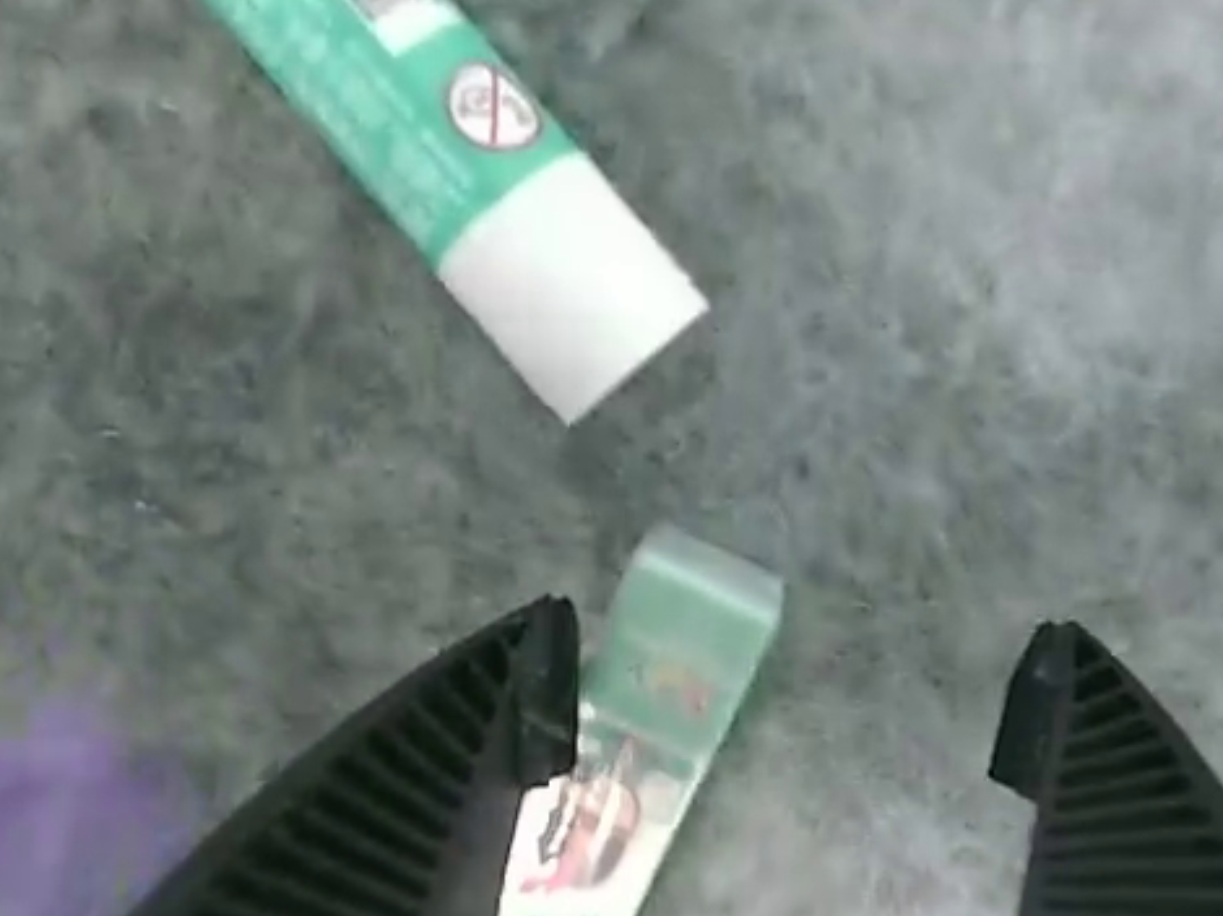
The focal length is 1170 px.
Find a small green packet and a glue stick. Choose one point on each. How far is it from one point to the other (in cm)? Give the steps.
Small green packet: at (696, 615), depth ≈ 12.5 cm
Glue stick: at (524, 227), depth ≈ 12.0 cm
Gap across the image ≈ 4.4 cm
Depth gap = 12.5 - 12.0 = 0.5 cm
Distance = √(gap across the image² + depth gap²) = √(4.4² + 0.5²) = 4.4 cm
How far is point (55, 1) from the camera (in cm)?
14.2
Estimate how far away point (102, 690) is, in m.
0.148
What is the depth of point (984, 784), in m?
0.138
